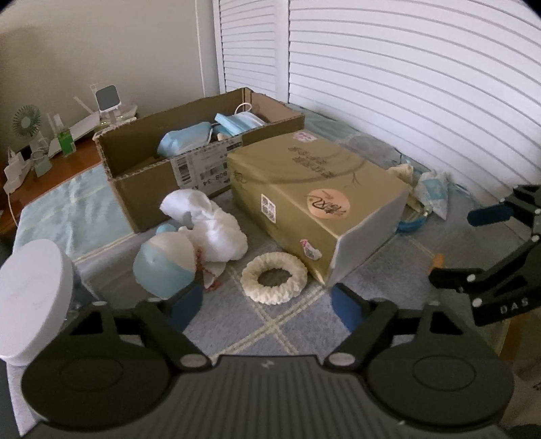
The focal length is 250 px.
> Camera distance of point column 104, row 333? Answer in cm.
Somewhere near 6.3 centimetres.
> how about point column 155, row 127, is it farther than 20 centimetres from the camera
Yes.
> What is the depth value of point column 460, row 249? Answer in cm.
The camera is 20.2 centimetres from point column 460, row 249.
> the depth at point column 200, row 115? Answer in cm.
Estimated at 32.7 centimetres.
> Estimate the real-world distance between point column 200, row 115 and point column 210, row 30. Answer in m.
Around 0.683 metres, point to point.
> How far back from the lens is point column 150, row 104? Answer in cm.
About 77.6 centimetres from the camera.
